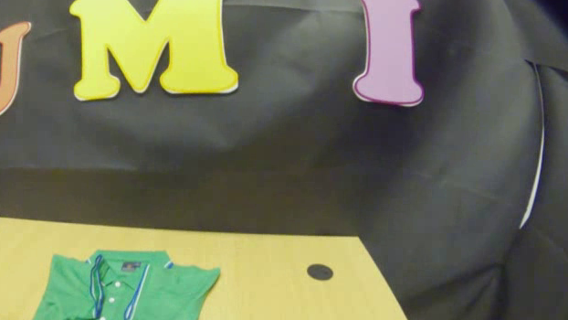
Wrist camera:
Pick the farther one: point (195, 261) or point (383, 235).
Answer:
point (383, 235)
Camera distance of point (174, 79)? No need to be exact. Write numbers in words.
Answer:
twenty inches
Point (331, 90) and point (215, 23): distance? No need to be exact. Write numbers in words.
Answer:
ten inches
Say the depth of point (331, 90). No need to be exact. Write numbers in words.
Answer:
twenty-two inches
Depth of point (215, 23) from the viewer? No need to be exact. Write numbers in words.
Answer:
twenty inches
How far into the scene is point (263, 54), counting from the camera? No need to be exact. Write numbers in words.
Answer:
twenty-one inches
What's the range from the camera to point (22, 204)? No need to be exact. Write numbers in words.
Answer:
twenty-one inches
